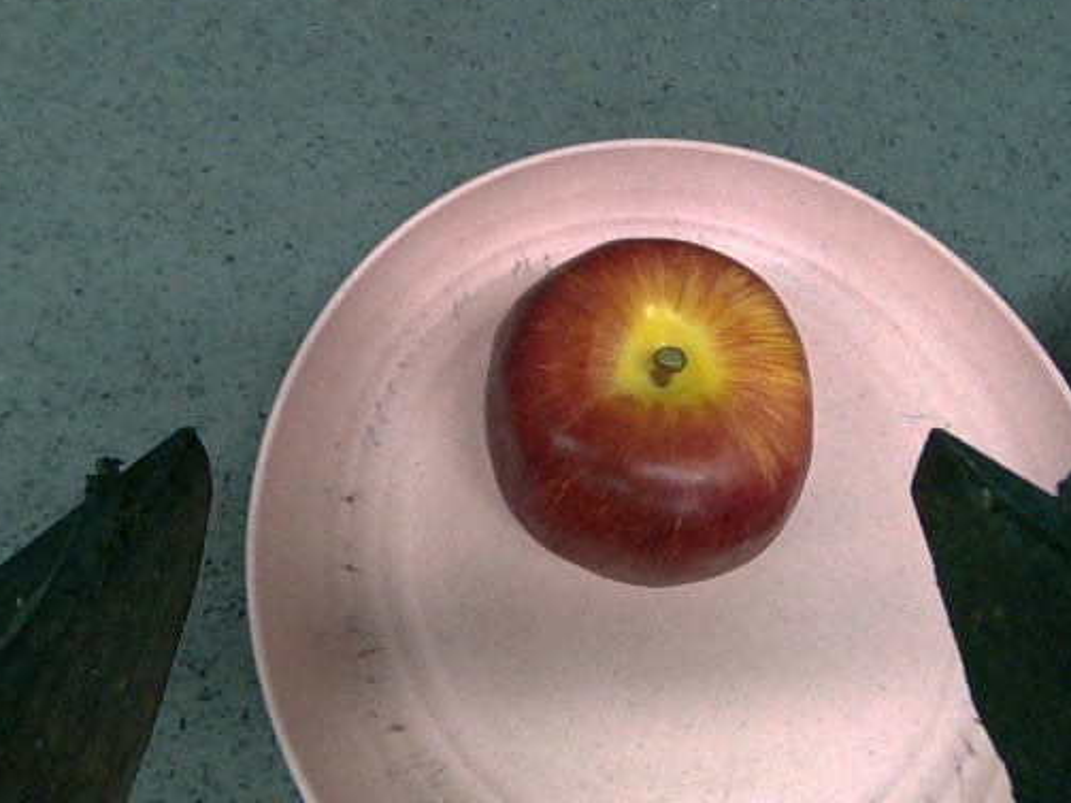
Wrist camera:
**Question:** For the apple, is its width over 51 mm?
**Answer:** yep

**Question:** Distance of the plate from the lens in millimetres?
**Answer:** around 217 mm

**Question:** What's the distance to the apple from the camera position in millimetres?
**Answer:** around 176 mm

